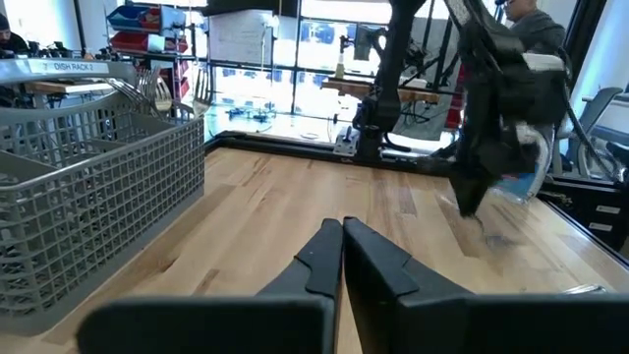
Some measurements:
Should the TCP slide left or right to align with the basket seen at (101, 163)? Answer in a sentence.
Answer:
Measured against the claw, the basket seen at (101, 163) lies left.
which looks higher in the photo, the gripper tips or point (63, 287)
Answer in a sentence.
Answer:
The gripper tips are higher in the photo.
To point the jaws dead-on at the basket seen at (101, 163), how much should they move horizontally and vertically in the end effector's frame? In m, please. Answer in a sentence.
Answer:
The sideways and vertical offset from the gripper's axis to the basket seen at (101, 163) is 0.218 m to the left and 0.033 m down.
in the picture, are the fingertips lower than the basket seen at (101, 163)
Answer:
Yes.
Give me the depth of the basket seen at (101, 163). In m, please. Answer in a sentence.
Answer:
The basket seen at (101, 163) has a depth from the camera of 0.303 m.
